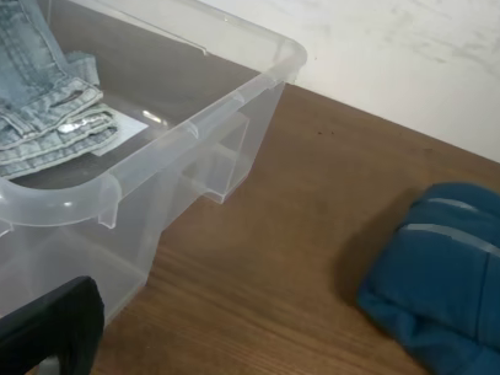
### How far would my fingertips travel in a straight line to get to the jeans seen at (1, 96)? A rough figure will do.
Around 0.35 meters to the jeans seen at (1, 96).

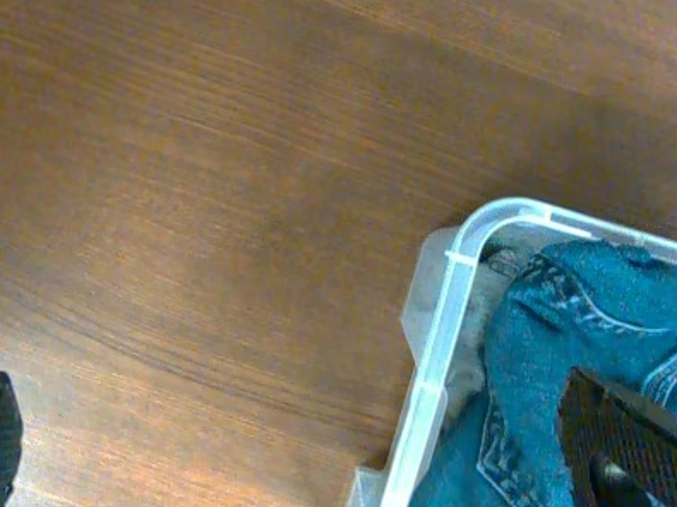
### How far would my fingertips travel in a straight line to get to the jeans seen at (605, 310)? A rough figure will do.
Around 0.20 meters to the jeans seen at (605, 310).

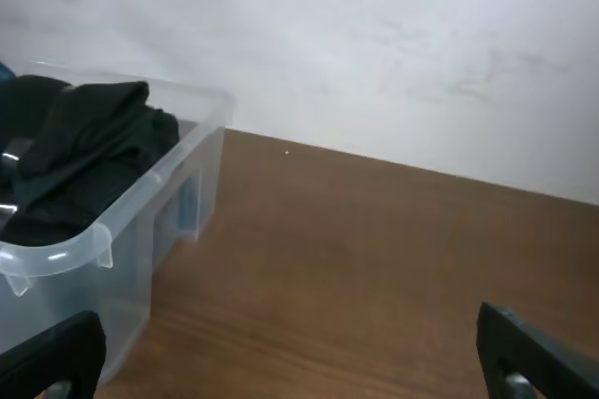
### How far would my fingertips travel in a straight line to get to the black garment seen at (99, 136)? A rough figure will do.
Around 0.20 meters to the black garment seen at (99, 136).

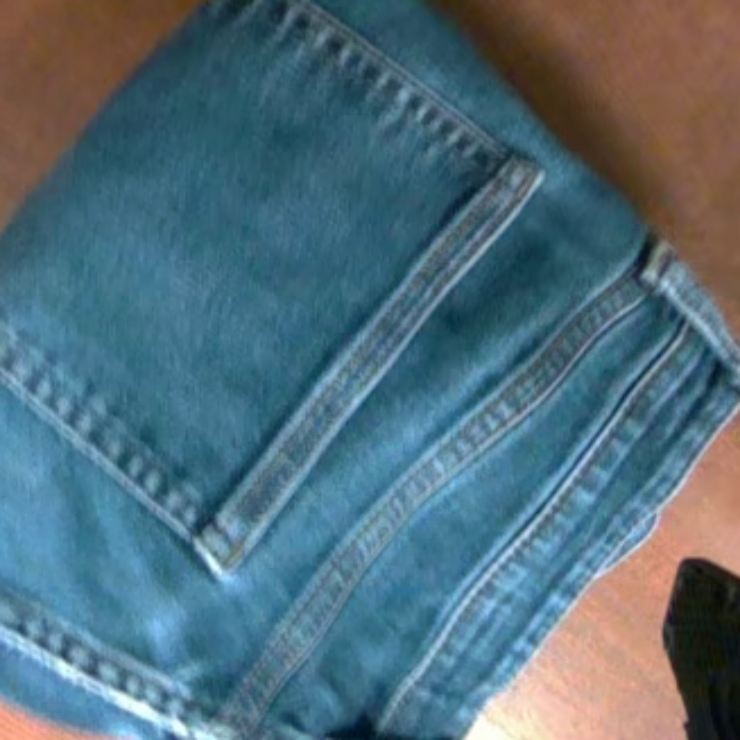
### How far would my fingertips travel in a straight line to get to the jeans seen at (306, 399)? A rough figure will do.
Around 0.12 meters to the jeans.

